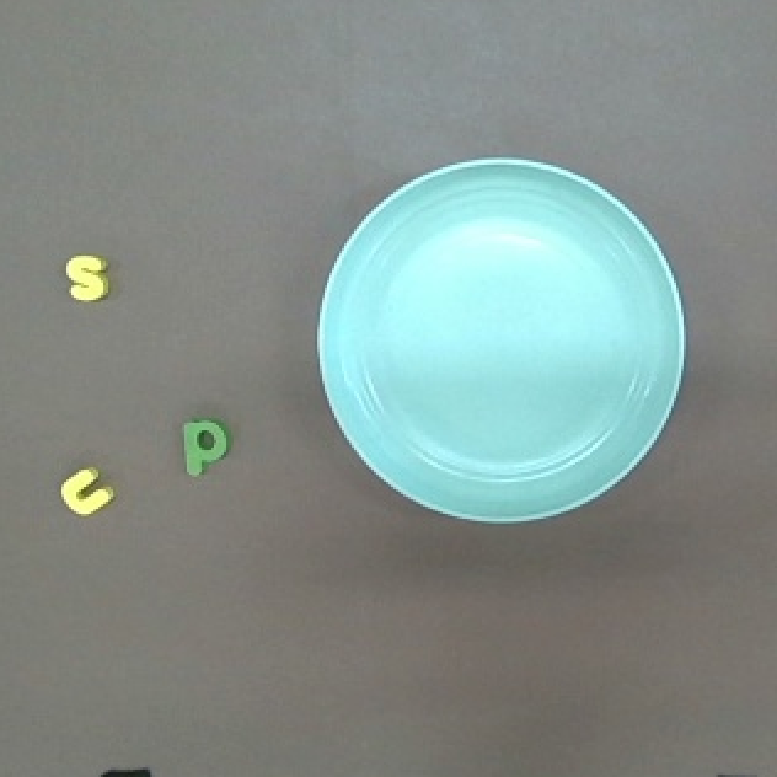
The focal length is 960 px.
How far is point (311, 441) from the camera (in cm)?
55.6
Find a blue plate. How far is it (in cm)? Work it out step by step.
Location: (497, 340)
Edges: (318, 340), (682, 340)
Size in pixels = 682 - 318 = 364 px
True size ≈ 19.8 cm
Depth = focal length * true size / size in pixels = 960 * 19.8 / 364 = 52.2 cm
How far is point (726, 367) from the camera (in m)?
0.546
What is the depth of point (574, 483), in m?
0.543
